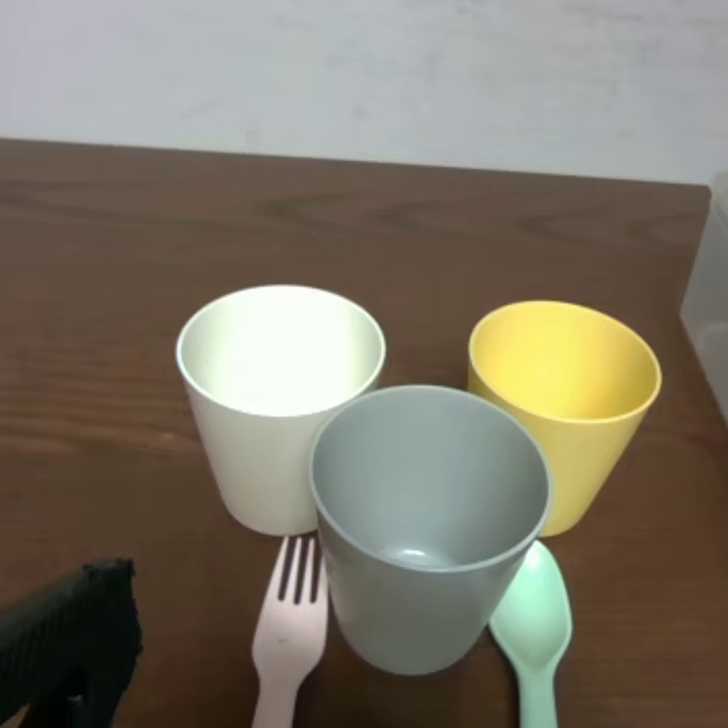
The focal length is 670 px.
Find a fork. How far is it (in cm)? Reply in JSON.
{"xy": [285, 648], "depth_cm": 24.2}
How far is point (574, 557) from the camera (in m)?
0.292
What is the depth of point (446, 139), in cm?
58.8
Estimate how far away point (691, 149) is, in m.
0.615
